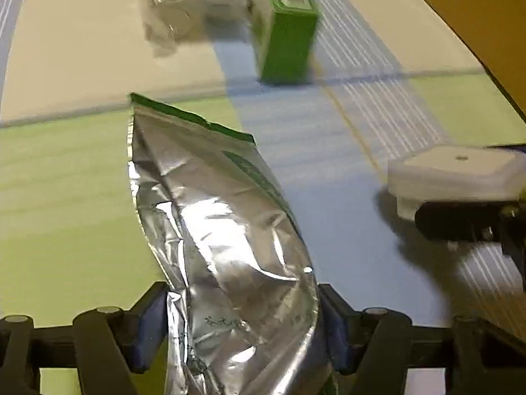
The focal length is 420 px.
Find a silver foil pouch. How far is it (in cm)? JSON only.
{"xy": [222, 234], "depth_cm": 13.2}
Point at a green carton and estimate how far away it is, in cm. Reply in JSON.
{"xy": [285, 10], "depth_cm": 22.5}
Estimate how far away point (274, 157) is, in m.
0.235
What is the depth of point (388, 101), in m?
0.279
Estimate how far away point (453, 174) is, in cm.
16.7
